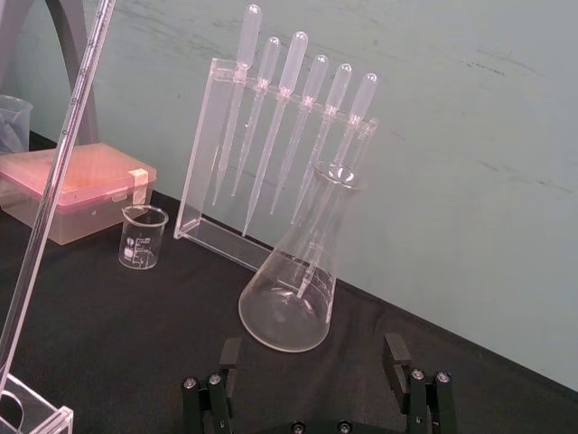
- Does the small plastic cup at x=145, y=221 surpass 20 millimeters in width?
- Yes.
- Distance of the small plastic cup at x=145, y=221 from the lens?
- 13.3 inches.
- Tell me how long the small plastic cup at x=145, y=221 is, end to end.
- 2.3 inches.
